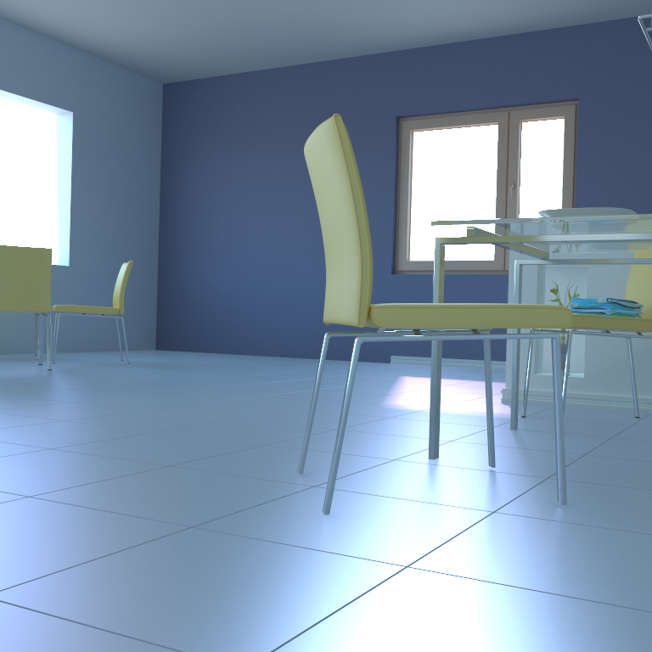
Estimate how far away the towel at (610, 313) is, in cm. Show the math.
Endpoints: (572, 311), (642, 314)
Real size: about 24.5 cm
Apparent size = sqrt((642 - 572)^2 + (314 - 311)^2) = 70 px
Focal length: about 750 px
Distance = focal length * real size / apparent size = 750 * 24.5 / 70 = 262.5 cm
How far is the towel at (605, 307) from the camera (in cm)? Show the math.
Endpoints: (568, 306), (641, 307)
Real size: about 25.4 cm
Apparent size = sqrt((641 - 568)^2 + (307 - 306)^2) = 73 px
Distance = focal length * real size / apparent size = 750 * 25.4 / 73 = 261.0 cm
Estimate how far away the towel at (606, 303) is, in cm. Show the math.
Endpoints: (570, 302), (642, 304)
Real size: about 25.1 cm
Apparent size = sqrt((642 - 570)^2 + (304 - 302)^2) = 72 px
Distance = focal length * real size / apparent size = 750 * 25.1 / 72 = 261.5 cm
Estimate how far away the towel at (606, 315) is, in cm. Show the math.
Endpoints: (572, 314), (642, 315)
Real size: about 24.6 cm
Apparent size = sqrt((642 - 572)^2 + (315 - 314)^2) = 70 px
Distance = focal length * real size / apparent size = 750 * 24.6 / 70 = 263.6 cm
